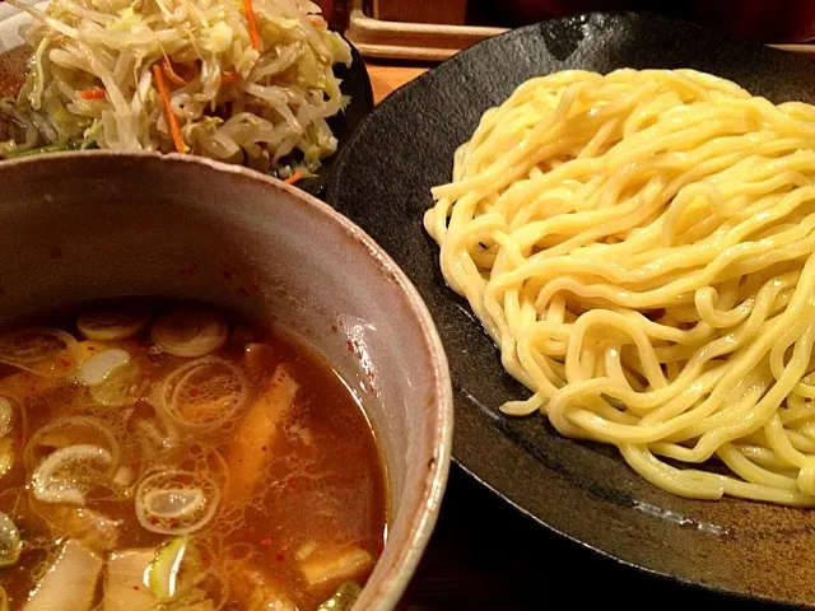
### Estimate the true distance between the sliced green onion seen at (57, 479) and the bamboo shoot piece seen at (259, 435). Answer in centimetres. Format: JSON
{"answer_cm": 4.5}

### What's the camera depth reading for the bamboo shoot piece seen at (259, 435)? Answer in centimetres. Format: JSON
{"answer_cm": 28.2}

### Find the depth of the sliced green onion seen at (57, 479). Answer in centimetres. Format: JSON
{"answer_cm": 27.0}

